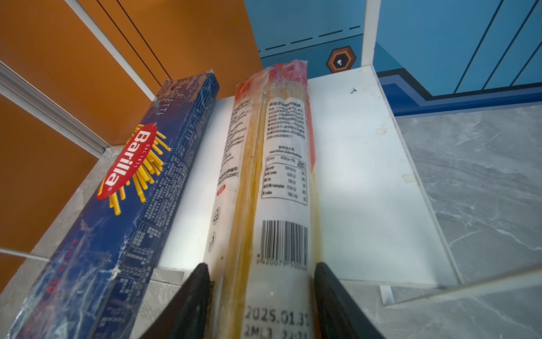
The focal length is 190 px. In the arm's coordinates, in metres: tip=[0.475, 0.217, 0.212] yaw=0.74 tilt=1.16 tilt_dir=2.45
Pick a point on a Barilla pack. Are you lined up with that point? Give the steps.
Barilla pack: pixel (83, 299)
Where the gripper would land if it went straight down: (262, 273)
Offset right in the picture ~ -0.109 m
Offset up in the picture ~ -0.008 m
Picture right, in the arm's axes = (cos(yaw), sin(yaw)) = (cos(0.74), sin(0.74)) = (0.738, 0.674)
Picture up, in the arm's axes = (-sin(yaw), cos(yaw)) = (-0.674, 0.738)
Move = offset right * picture right + offset up * picture up = -0.109 * (0.738, 0.674) + (-0.008) * (-0.674, 0.738) = (-0.075, -0.079) m
Goal = tip + move = (0.475, 0.217) + (-0.075, -0.079) = (0.400, 0.138) m
Distance to move = sqrt((-0.075)**2 + (-0.079)**2) = 0.109 m
Lined up (within 0.02 m)? 0.109 >= 0.02, so no
